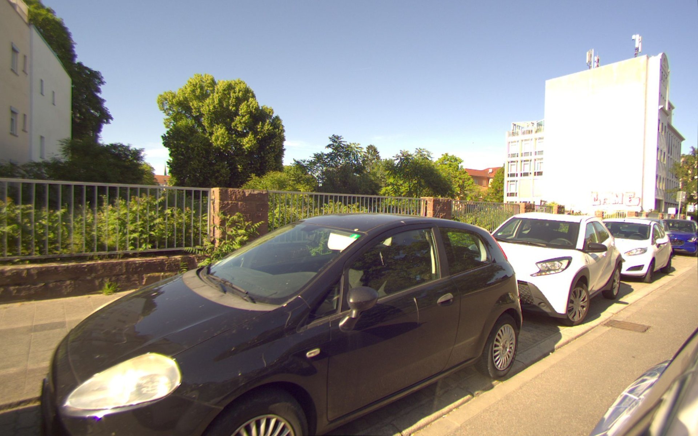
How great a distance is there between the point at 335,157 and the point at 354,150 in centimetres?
211

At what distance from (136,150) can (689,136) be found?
8910 cm

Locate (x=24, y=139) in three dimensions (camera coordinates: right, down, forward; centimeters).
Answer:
(-2089, -468, 2360)

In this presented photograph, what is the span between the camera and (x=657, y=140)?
4704 centimetres

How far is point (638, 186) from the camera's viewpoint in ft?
156

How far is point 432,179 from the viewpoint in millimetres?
24177

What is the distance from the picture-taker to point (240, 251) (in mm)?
3198

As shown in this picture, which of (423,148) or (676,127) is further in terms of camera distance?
(676,127)

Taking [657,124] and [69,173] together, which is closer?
[69,173]

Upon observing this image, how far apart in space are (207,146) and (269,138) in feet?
27.3

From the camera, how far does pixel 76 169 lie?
21316mm

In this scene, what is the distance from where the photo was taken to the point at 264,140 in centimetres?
5077

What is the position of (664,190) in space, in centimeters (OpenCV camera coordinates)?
(4346, -309, 4907)

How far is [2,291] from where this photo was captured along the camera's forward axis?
478 centimetres

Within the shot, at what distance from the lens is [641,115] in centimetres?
4716

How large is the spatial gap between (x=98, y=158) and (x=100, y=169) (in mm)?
1607

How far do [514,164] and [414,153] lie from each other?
169ft

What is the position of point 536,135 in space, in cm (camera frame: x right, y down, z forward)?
(3465, -1361, 6507)

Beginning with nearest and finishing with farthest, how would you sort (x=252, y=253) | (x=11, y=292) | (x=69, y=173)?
(x=252, y=253)
(x=11, y=292)
(x=69, y=173)

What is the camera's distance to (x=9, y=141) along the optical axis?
21.5 m

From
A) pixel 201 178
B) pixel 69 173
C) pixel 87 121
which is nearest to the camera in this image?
pixel 69 173

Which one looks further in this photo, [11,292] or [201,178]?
[201,178]

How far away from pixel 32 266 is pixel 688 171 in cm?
6826
